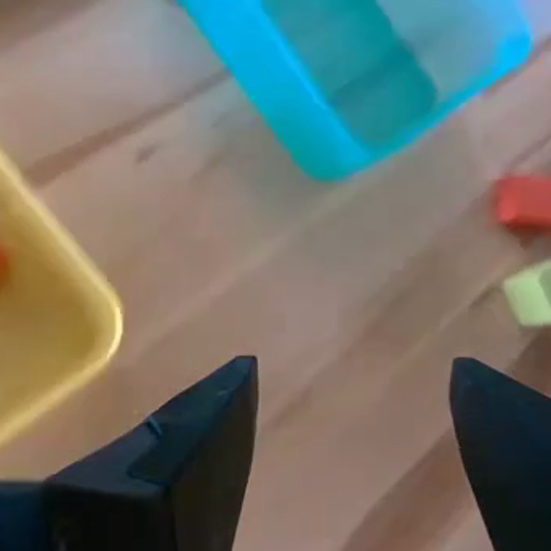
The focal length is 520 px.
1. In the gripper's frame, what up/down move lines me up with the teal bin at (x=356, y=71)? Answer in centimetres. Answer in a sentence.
For the arm to point straight at the teal bin at (x=356, y=71), its up/down shift in the gripper's frame is 7.4 cm up.
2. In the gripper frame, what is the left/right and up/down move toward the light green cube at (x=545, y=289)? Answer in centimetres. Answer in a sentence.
Aligning the claw with the light green cube at (x=545, y=289) in the gripper's own frame takes 11.7 cm to the right and 4.1 cm down.
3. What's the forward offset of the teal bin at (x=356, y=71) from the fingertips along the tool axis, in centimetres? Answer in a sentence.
Ignoring sideways offset, the teal bin at (x=356, y=71) is ahead of the fingertips along the approach axis by 22.9 cm.
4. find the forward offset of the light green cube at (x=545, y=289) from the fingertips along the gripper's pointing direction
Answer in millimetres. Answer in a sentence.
The approach depth from the fingertips to the light green cube at (x=545, y=289) is about 176 mm.
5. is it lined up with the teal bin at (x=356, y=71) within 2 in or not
No.
